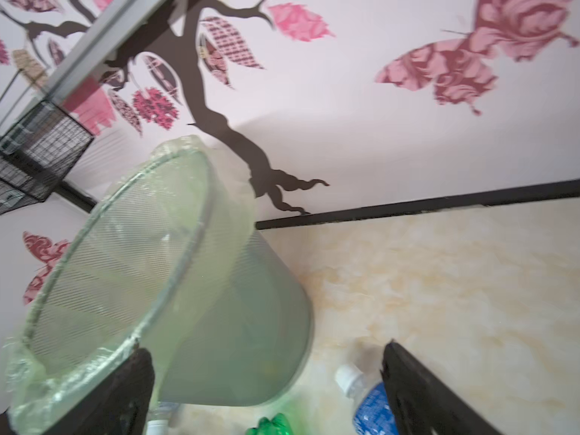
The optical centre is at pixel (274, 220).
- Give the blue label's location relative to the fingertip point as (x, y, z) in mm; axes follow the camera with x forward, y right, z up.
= (157, 108, -143)
